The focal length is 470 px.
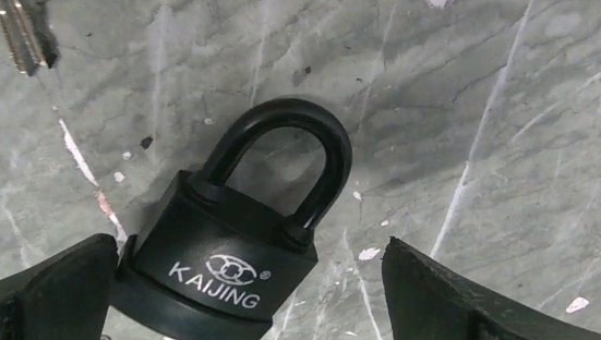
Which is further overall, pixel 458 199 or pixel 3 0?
pixel 458 199

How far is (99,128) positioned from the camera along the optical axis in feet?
0.47

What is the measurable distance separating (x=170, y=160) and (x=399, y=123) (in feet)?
0.25

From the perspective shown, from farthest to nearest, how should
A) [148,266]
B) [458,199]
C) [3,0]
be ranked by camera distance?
[458,199] > [148,266] > [3,0]

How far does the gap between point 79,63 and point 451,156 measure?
12.2 centimetres

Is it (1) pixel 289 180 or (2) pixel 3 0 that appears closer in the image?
(2) pixel 3 0

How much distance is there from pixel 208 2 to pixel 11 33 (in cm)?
5.5

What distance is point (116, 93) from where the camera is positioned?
137 mm

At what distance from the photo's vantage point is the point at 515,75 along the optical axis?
15.3cm

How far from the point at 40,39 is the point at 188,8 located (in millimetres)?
42

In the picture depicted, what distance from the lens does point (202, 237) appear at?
13.8cm

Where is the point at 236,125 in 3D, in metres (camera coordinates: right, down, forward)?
(-0.019, -0.013, 0.138)

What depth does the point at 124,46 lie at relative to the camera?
131mm

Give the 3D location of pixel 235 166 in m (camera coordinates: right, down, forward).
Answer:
(-0.020, -0.001, 0.142)

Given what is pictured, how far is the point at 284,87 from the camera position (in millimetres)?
144

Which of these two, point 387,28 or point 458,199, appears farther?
point 458,199

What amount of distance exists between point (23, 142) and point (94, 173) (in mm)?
23

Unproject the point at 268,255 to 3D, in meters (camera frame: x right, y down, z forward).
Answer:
(-0.010, 0.027, 0.145)

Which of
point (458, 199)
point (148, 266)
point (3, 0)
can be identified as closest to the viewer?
point (3, 0)

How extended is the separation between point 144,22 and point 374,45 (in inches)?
2.59

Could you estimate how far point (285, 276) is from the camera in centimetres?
15.2

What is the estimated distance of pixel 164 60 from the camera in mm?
134

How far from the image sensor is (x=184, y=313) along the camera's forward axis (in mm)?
147
